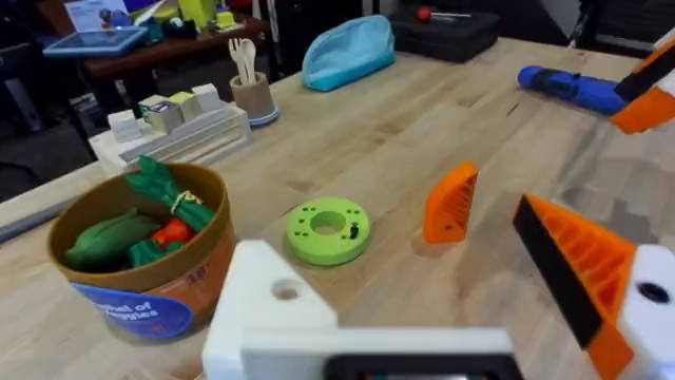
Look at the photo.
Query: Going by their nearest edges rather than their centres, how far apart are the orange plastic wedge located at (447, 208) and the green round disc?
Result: about 5.4 cm
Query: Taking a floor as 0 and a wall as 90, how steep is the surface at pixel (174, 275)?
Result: about 85 degrees
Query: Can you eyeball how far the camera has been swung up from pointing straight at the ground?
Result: about 52 degrees
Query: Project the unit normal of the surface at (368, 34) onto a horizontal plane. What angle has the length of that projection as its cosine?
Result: about 22 degrees
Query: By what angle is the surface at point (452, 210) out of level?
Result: about 89 degrees
